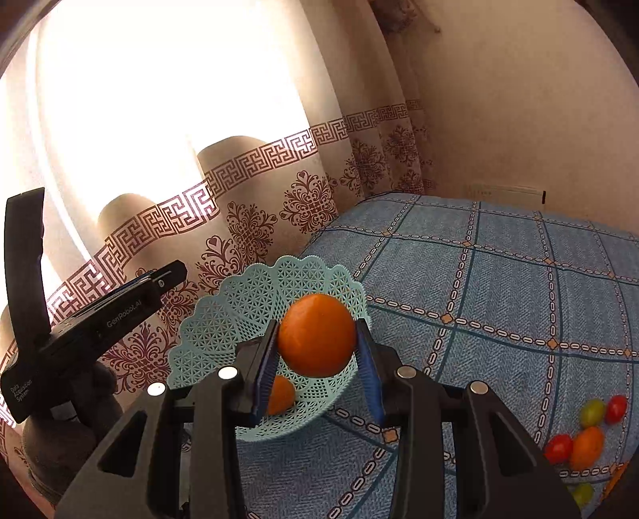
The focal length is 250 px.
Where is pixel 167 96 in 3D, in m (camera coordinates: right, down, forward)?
(-0.188, -0.210, 0.213)

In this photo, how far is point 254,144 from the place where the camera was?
0.40 meters

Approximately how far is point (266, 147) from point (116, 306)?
1.273ft

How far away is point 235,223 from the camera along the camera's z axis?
428mm

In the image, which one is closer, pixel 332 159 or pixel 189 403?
pixel 189 403

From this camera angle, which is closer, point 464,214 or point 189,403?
point 189,403

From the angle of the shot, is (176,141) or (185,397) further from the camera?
(176,141)

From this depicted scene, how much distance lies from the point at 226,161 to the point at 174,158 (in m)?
0.16

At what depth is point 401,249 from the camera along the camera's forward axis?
33.0 centimetres

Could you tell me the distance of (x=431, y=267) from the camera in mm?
284

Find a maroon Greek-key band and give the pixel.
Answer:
[255, 163]

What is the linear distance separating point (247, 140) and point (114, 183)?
9.69 inches

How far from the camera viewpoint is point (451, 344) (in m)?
0.20

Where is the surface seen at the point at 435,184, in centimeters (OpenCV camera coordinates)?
(58.1, -39.0, 106.8)

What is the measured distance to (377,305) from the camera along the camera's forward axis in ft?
0.88

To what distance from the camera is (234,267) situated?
32.8cm

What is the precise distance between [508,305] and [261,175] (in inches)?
17.52

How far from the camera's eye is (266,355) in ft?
0.29
